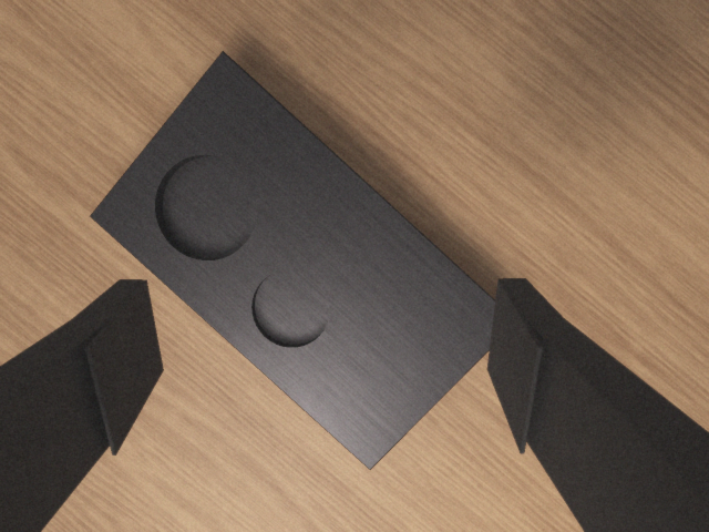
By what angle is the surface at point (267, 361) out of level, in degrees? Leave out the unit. 0
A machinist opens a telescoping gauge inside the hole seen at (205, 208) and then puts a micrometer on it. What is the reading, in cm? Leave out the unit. 4
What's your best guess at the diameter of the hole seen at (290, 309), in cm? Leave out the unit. 3
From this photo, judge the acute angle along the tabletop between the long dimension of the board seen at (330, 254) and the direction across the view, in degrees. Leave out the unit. 42
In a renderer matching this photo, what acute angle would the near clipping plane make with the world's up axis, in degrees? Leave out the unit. 82
